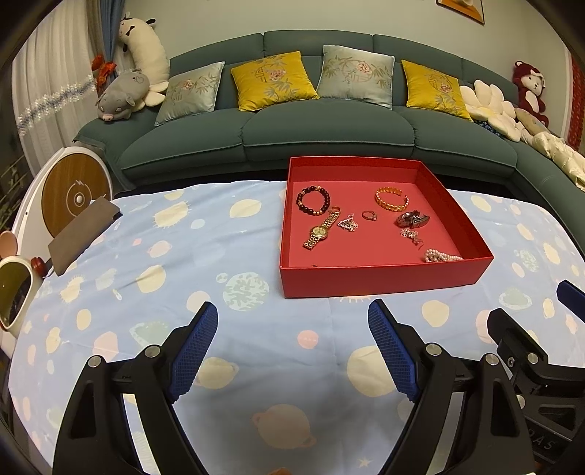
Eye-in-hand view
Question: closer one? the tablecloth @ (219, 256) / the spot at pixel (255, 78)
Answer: tablecloth @ (219, 256)

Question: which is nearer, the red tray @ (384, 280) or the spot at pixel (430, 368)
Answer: spot at pixel (430, 368)

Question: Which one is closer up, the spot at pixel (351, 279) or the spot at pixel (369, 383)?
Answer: spot at pixel (369, 383)

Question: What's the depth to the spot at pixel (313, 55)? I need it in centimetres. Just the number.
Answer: 102.6

